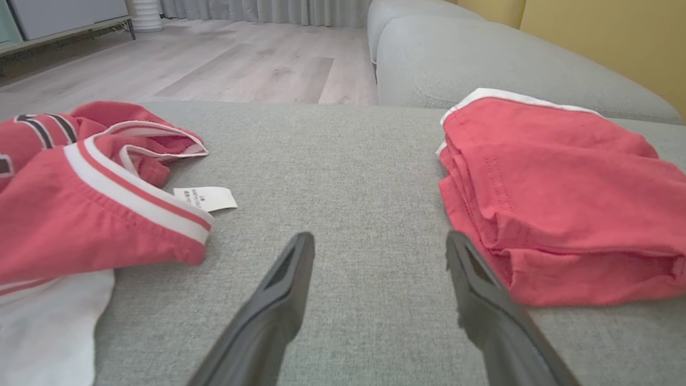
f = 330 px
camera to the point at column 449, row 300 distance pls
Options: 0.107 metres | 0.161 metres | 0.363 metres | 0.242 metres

0.161 metres

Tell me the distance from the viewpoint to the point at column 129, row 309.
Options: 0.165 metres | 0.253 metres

0.165 metres

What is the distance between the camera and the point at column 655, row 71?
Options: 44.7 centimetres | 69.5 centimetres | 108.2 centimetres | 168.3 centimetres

69.5 centimetres

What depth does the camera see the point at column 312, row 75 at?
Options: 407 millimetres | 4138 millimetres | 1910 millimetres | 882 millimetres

1910 millimetres

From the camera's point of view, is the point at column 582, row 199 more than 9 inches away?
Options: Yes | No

No

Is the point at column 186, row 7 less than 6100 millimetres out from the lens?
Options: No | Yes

Yes

